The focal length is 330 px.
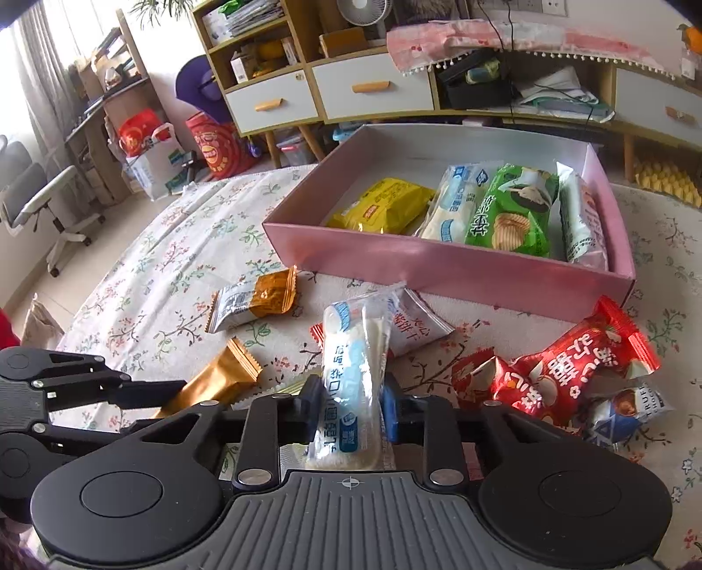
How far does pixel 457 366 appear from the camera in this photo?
0.172 metres

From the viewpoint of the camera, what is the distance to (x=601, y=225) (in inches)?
7.55

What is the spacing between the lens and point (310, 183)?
270 millimetres

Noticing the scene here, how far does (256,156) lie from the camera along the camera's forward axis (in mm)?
1216

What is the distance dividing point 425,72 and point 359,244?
83.6 cm

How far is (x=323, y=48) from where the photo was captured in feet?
2.543

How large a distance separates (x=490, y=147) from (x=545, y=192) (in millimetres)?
124

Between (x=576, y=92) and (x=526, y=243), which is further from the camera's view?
(x=576, y=92)

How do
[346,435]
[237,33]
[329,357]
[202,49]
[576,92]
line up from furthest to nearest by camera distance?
1. [202,49]
2. [237,33]
3. [576,92]
4. [329,357]
5. [346,435]

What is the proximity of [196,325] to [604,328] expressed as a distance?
27.8 cm

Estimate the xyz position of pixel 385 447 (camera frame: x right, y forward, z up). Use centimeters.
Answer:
(1.2, 11.0, -5.2)

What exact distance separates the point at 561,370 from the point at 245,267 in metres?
0.252

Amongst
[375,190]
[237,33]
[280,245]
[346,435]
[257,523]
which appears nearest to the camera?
[257,523]

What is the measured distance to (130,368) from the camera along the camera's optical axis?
0.232 m

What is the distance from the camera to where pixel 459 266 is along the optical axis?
0.600 feet

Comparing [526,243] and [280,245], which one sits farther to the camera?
[280,245]

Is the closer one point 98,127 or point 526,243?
point 526,243

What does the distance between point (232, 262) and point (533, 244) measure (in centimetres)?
24.9

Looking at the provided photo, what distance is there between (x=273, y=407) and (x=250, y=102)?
4.059ft

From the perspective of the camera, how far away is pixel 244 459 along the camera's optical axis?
0.062 meters

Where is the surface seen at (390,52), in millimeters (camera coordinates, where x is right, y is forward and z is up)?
(107, 718, 702)

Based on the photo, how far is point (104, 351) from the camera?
0.257m

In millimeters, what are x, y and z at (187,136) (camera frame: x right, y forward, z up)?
(-871, 1415, 882)
